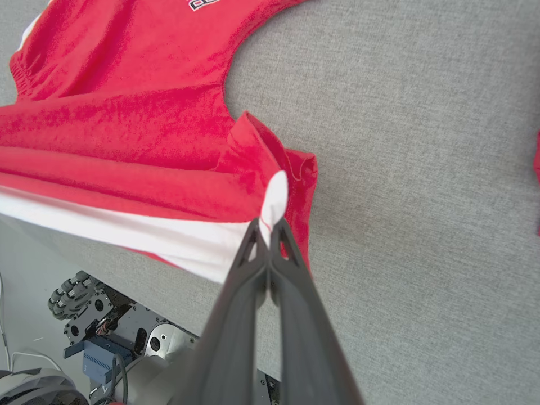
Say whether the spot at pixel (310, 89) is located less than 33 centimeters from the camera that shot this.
Yes.

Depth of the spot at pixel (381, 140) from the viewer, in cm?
About 18.5 centimeters.

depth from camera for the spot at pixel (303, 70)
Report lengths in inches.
It's about 7.6 inches away.

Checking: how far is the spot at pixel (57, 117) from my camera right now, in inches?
Roughly 8.8 inches from the viewpoint.

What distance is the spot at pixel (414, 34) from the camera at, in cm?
Looks like 17.8 centimeters.

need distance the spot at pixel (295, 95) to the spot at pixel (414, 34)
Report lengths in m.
Straight line: 0.084 meters.

